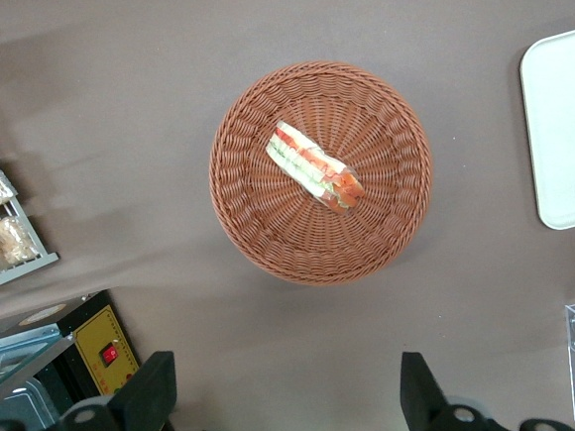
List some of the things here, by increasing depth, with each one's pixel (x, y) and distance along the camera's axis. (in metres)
1. plastic wrapped bread: [337, 186]; 0.452 m
2. brown wicker basket: [357, 118]; 0.526 m
3. plastic wrapped bread: [7, 191]; 0.539 m
4. gray rack: [13, 207]; 0.549 m
5. plastic wrapped bread: [17, 247]; 0.557 m

